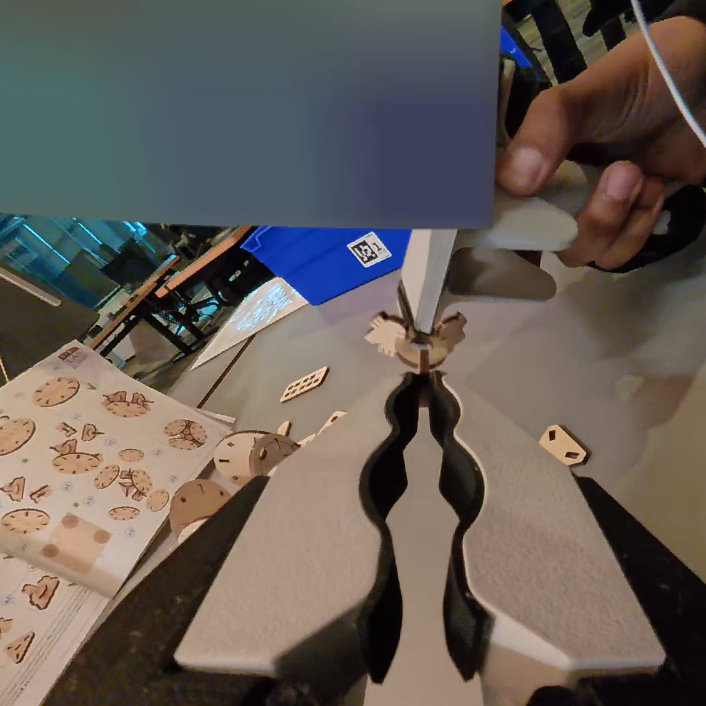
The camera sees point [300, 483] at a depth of 9.4 centimeters.
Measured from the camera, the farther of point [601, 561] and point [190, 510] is point [190, 510].
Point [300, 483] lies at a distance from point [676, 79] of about 23.5 centimeters.
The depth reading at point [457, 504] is 10.4 centimeters.
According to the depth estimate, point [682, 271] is 24.2 centimeters from the camera.
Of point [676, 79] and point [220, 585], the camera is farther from point [676, 79].
